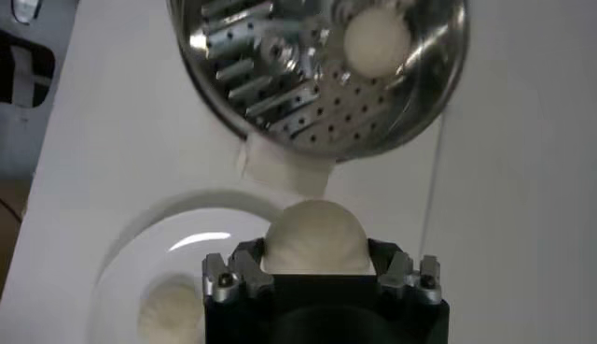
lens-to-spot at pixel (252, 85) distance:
0.323 m.
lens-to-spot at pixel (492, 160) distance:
0.539 m.
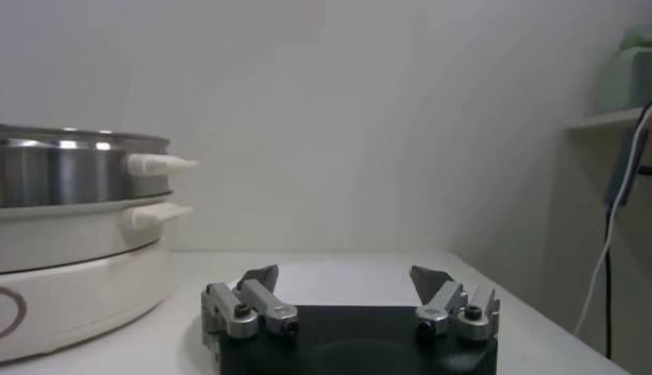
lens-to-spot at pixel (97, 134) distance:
0.353 m.
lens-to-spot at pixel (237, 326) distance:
0.141 m.
